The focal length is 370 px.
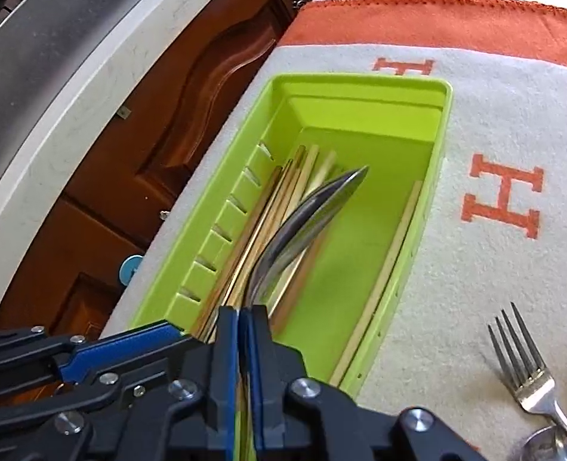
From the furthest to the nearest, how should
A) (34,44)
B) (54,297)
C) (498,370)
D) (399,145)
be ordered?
(54,297), (34,44), (399,145), (498,370)

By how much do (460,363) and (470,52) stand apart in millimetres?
214

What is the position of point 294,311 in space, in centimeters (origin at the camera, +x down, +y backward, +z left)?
(4.4, -19.6, -0.6)

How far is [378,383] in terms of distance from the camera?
16.2 cm

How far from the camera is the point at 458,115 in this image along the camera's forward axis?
0.683 feet

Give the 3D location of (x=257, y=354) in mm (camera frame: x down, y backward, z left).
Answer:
(34, -97, 7)

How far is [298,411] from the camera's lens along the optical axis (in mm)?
77

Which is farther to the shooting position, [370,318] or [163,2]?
[163,2]

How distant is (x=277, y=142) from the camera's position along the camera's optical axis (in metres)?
0.24

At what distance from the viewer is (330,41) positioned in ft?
0.96

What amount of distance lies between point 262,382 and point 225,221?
0.14 m

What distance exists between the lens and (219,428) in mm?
71

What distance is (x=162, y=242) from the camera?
0.26 m

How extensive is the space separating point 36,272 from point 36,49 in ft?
0.67

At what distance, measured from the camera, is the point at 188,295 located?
0.20 m

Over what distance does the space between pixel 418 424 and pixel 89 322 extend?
1.172ft

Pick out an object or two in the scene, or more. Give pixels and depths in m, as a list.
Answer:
- metal ladle [299, 220]: 0.127 m

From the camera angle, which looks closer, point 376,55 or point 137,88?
point 376,55
